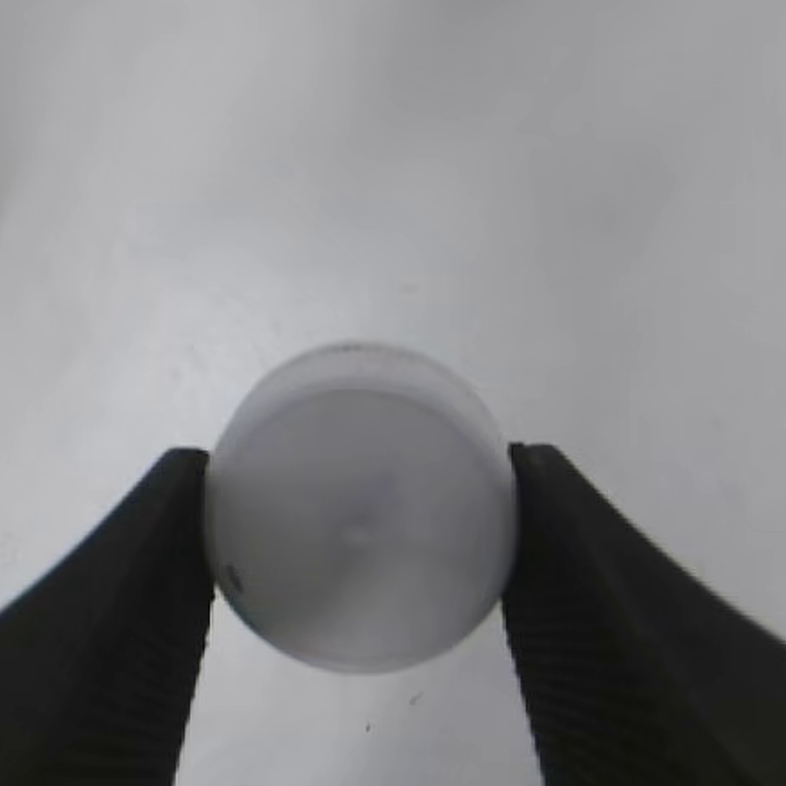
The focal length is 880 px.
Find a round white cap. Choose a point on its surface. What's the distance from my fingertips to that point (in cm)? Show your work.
Where the fingertips would meet: at (361, 512), depth ≈ 12.1 cm
Round white cap: at (361, 505), depth ≈ 10.6 cm
Ahead = object depth - fingertip depth = 10.6 - 12.1 = -1.5 cm
Right of the fingertips ≈ 0.0 cm
Down from the fingertips ≈ -0.4 cm
Distance = √(ahead² + right² + down²) = √((-1.5)² + 0.0² + (-0.4)²) = 1.6 cm
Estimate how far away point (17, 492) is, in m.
0.281
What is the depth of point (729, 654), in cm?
7.3
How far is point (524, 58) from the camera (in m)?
0.266
